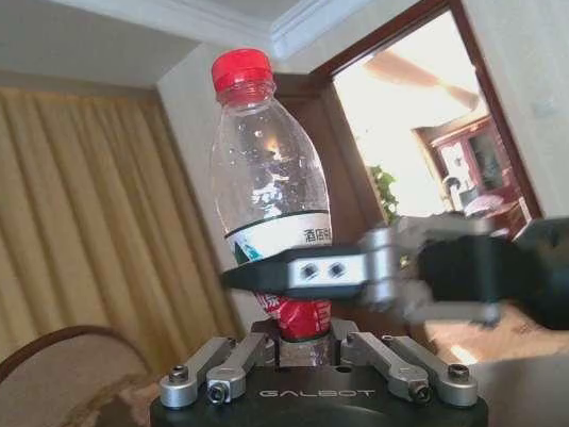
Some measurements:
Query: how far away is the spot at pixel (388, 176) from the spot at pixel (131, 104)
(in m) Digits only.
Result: 1.75
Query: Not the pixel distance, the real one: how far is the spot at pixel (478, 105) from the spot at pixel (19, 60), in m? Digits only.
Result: 2.22
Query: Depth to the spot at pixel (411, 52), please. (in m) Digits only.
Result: 2.40
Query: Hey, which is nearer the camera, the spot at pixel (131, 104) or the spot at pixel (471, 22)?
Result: spot at pixel (471, 22)
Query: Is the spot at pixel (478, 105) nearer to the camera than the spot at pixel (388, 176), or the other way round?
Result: spot at pixel (478, 105)
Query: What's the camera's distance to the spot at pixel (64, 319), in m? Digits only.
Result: 2.02
